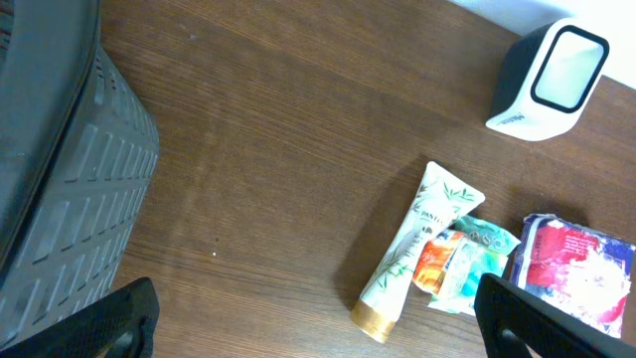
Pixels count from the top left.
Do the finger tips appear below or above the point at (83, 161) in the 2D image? below
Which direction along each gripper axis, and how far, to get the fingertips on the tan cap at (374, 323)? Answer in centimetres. right: 6.1, down: 22.7 and forward: 17.9
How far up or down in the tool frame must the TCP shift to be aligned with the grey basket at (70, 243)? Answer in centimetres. down: 2.9
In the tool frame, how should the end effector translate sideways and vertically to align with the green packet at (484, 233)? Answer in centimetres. right: 20.1 and down: 15.7
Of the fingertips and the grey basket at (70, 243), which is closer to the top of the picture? the grey basket at (70, 243)
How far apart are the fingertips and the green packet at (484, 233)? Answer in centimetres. 35.8
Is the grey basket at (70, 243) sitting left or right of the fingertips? left
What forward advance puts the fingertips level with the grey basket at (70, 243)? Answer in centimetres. 6.3
